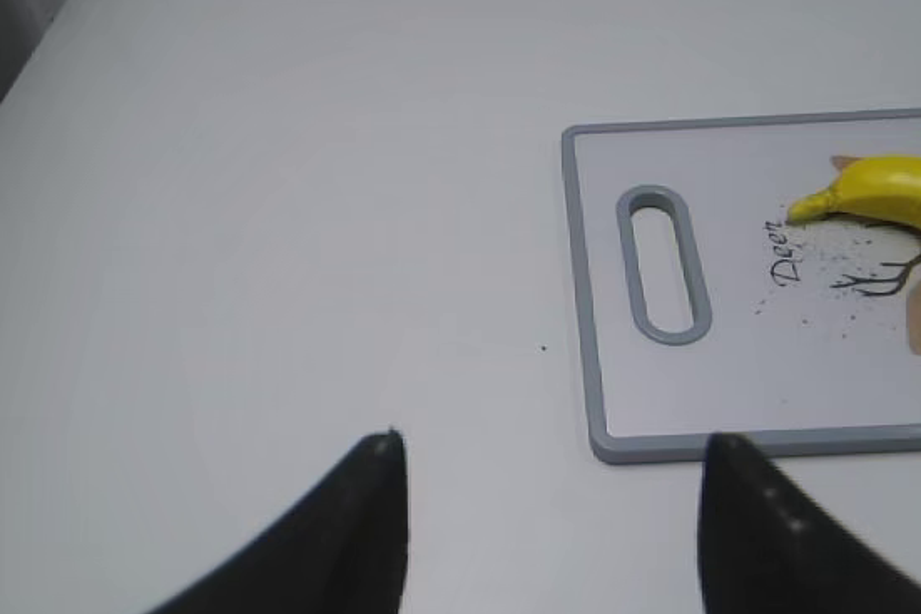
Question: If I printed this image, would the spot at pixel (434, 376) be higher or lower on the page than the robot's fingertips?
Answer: higher

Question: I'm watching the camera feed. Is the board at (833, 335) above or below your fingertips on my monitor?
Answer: above

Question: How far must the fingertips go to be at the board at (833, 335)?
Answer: 32.2 cm

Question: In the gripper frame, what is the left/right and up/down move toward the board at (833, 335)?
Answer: right by 14.2 cm, then down by 9.7 cm

